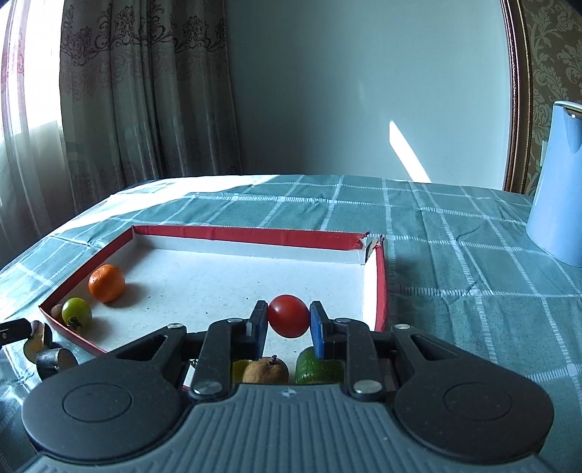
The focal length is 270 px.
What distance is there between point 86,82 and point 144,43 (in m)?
0.272

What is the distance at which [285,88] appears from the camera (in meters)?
1.060

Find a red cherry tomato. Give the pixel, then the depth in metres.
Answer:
[288, 315], 0.125 metres

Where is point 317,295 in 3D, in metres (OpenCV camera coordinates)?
(0.027, 0.049, 0.246)

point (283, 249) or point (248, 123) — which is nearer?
point (283, 249)

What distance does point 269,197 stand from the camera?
47.5cm

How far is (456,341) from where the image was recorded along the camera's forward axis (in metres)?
0.180

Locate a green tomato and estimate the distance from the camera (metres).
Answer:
[76,312], 0.194 metres

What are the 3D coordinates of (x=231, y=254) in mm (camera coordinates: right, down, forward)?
(-65, 14, 313)

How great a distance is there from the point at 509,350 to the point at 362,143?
3.218ft

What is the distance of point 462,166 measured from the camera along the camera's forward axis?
81.2 cm

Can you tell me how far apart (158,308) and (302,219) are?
23.7 centimetres

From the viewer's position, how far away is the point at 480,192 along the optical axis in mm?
470

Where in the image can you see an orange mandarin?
[106,283]

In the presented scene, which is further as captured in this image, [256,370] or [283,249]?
[283,249]

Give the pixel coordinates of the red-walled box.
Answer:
(381, 279)

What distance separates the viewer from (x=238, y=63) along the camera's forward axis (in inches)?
43.53

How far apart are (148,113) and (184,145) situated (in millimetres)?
206

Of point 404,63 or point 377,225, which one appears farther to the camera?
point 404,63

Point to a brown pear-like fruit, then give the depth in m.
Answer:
(265, 370), 0.153 m

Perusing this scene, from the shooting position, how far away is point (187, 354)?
8.3 cm

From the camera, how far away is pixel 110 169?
2.715 ft
